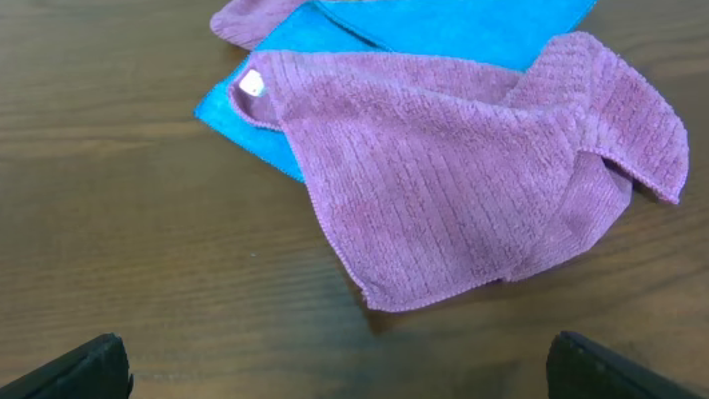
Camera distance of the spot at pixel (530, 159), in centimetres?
22.4 centimetres

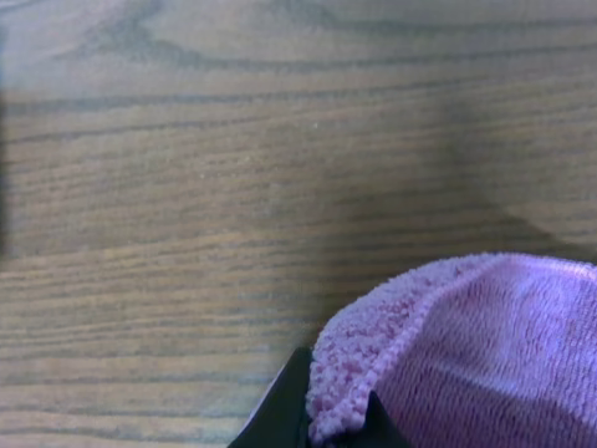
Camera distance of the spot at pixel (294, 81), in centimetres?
18.1 centimetres

